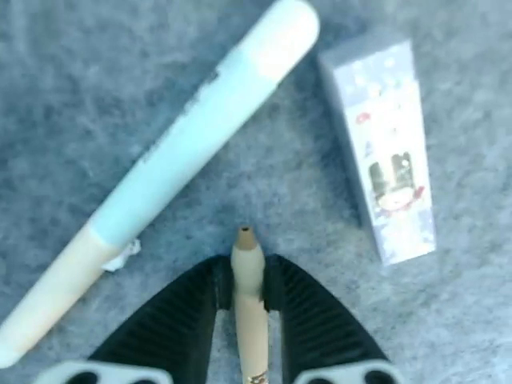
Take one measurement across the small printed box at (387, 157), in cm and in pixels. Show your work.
Physical span ≈ 6.1 cm
Edges: (361, 36), (409, 258)
Span in pixels = √((409 - 361)² + (258 - 36)²) = 227 px
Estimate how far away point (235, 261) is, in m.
0.107
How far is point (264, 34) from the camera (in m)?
0.072
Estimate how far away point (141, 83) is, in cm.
8.1
